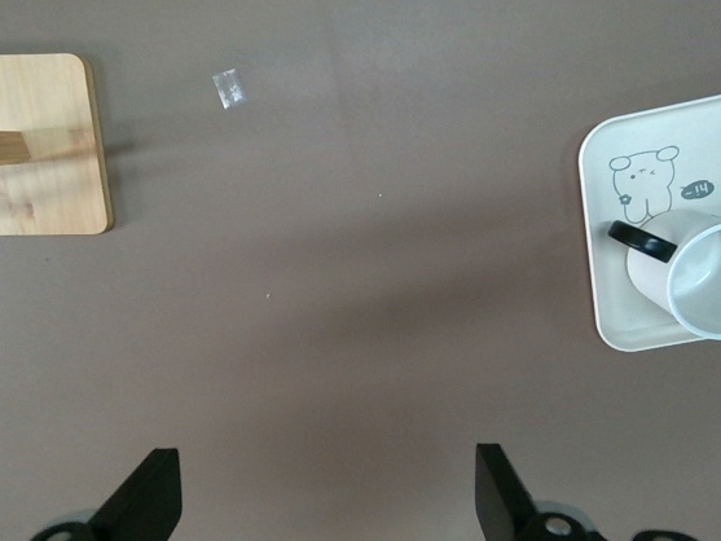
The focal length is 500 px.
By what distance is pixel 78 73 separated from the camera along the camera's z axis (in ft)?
1.428

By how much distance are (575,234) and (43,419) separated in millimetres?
581

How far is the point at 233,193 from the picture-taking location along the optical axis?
465 mm

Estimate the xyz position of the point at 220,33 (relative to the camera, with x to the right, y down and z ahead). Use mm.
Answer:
(-120, -204, 428)

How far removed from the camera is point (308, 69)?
433mm

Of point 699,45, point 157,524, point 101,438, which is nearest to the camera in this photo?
point 157,524

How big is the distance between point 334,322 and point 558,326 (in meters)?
0.216

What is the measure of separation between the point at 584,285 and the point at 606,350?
72 mm

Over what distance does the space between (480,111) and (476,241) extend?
0.377 ft

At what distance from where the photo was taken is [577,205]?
451mm

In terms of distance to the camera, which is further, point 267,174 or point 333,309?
point 333,309

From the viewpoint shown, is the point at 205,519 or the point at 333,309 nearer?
the point at 333,309

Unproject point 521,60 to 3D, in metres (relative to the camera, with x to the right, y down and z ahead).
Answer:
(0.136, -0.178, 0.421)

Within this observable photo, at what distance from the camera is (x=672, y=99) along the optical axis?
42.3 cm

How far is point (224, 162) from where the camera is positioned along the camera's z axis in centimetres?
45.8

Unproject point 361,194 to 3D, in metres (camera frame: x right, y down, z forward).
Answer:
(0.001, -0.069, 0.459)

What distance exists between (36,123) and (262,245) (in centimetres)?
22.8

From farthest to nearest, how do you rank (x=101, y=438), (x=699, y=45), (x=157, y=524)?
1. (x=101, y=438)
2. (x=699, y=45)
3. (x=157, y=524)

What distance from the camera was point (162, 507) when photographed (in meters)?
0.137

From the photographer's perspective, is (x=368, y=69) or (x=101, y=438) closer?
(x=368, y=69)

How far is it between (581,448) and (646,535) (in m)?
0.468

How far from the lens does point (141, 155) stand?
0.460 m

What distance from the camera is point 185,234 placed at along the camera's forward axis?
18.80 inches
